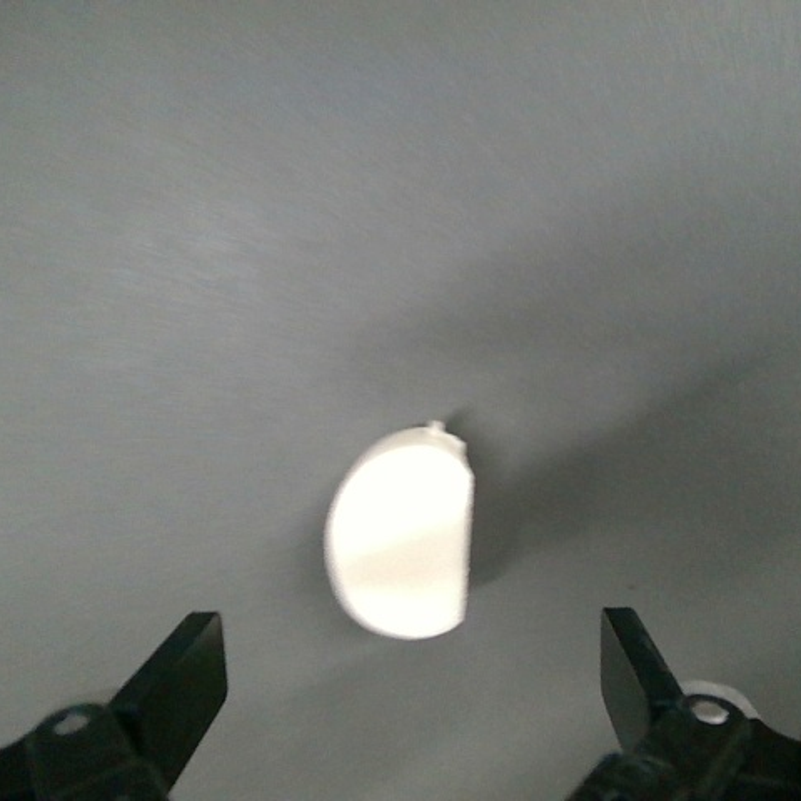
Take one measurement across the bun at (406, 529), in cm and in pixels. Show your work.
Physical size ≈ 4.6 cm
Opposite edges: (326, 525), (471, 533)
Size in the image = √((471 − 326)² + (533 − 525)²) = 145 px
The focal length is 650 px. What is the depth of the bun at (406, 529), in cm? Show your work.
Distance from the camera = focal length × physical size / size in the image = 650 × 4.6 / 145 = 20.6 cm
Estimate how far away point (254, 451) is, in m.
0.228
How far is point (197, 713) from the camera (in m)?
0.136
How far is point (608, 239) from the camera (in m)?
0.220
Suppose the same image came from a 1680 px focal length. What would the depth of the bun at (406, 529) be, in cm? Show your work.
Distance from the camera = focal length × physical size / size in the image = 1680 × 4.6 / 145 = 53.3 cm
